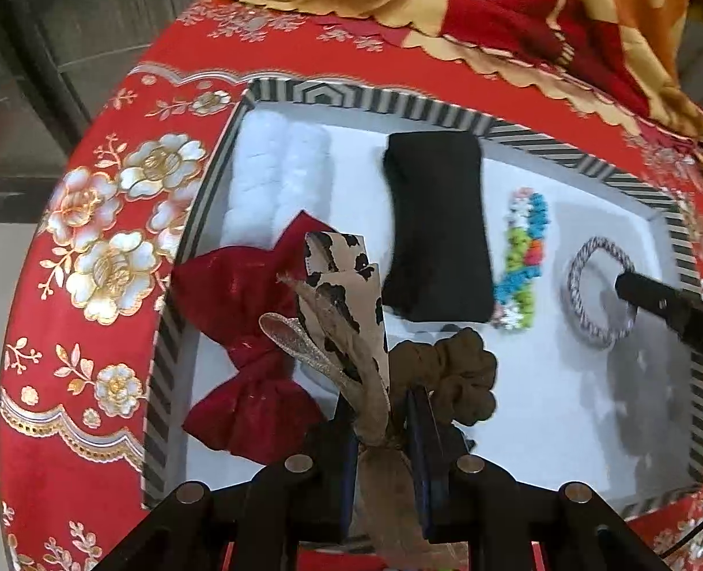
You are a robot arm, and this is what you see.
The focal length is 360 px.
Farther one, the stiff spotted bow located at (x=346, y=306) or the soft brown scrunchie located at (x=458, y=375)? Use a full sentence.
Comparing the soft brown scrunchie located at (x=458, y=375) and the stiff spotted bow located at (x=346, y=306), the more distant object is the soft brown scrunchie.
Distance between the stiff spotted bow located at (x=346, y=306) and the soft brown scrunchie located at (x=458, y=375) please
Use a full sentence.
The 3D distance between the stiff spotted bow located at (x=346, y=306) and the soft brown scrunchie located at (x=458, y=375) comes to 7.1 cm.
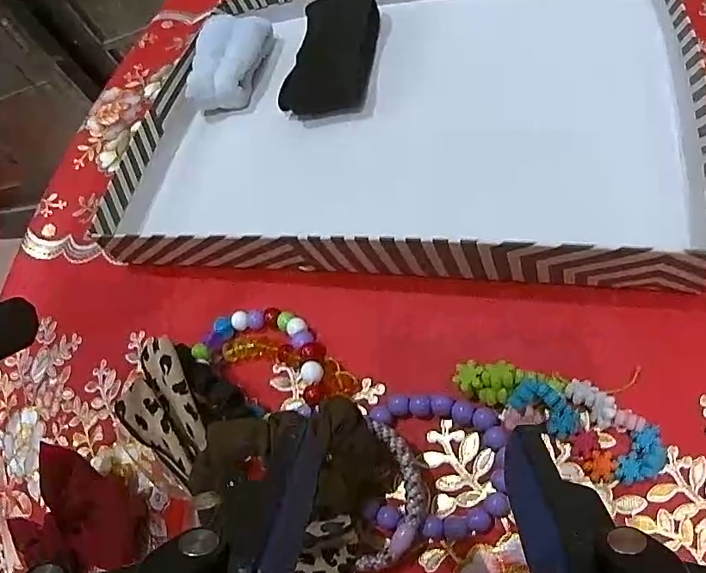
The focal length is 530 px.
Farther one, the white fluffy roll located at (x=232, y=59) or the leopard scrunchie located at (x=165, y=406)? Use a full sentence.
Comparing the leopard scrunchie located at (x=165, y=406) and the white fluffy roll located at (x=232, y=59), the more distant object is the white fluffy roll.
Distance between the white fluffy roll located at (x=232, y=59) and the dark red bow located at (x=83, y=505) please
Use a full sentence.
The 3D distance between the white fluffy roll located at (x=232, y=59) and the dark red bow located at (x=83, y=505) comes to 28.8 cm.
